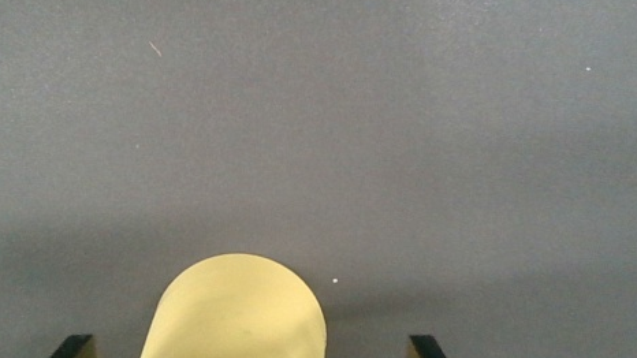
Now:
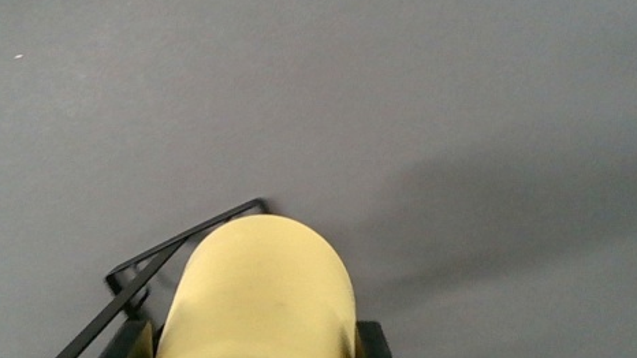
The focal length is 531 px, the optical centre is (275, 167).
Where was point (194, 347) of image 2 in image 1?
moved
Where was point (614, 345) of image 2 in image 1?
out of view
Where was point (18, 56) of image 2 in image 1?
out of view
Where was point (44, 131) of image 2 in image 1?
out of view
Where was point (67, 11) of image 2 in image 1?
out of view
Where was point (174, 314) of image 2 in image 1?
moved
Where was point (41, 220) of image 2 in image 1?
out of view
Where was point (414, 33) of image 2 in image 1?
out of view
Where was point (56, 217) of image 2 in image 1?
out of view
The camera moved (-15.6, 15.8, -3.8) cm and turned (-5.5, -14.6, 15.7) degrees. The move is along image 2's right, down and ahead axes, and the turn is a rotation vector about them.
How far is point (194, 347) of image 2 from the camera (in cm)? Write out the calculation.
In image 1: it moved, so can't triangulate
Depth by eye ≈ 13.1 cm
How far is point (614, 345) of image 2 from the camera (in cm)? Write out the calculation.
In image 1: out of view, so can't triangulate
Depth by eye ≈ 32.7 cm
